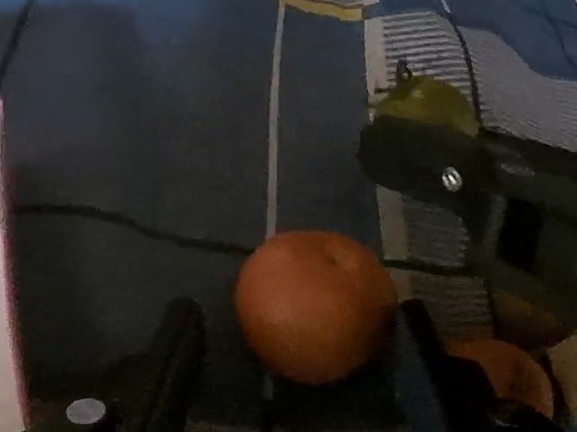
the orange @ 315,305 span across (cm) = 4
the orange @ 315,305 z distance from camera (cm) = 11
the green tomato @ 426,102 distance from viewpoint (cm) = 15
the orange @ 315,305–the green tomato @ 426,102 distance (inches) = 3
